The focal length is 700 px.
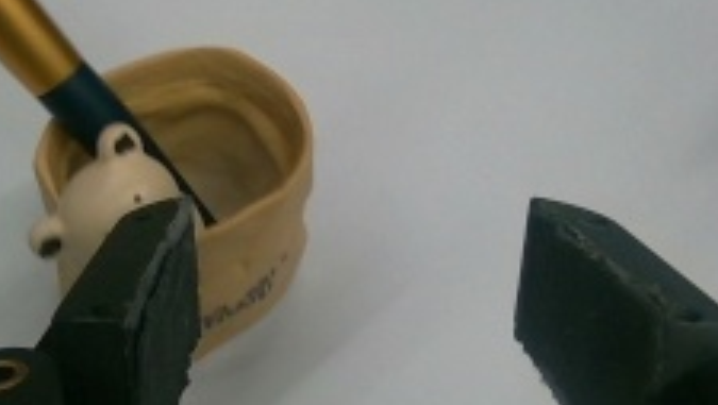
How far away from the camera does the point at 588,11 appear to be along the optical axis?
361mm

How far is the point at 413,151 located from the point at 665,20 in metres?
0.162

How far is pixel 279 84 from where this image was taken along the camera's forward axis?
0.204m

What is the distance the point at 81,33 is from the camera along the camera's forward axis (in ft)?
1.015

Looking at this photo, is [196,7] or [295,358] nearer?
[295,358]

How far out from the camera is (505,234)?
0.284 m

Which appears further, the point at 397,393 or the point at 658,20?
the point at 658,20

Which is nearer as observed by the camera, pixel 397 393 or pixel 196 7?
pixel 397 393

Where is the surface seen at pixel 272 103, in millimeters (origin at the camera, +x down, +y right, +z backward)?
(-30, -27, -210)

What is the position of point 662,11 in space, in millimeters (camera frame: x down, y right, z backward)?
(-98, 154, -367)

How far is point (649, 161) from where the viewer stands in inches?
12.38

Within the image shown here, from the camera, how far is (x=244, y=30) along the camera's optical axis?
0.325 metres

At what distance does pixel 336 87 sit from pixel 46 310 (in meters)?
0.155

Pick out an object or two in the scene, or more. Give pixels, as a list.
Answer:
- cup (244, 189)

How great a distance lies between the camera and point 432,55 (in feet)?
1.086

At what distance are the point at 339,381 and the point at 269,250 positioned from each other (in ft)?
0.211

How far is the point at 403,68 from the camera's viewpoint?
32.5cm

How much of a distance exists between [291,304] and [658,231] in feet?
0.509
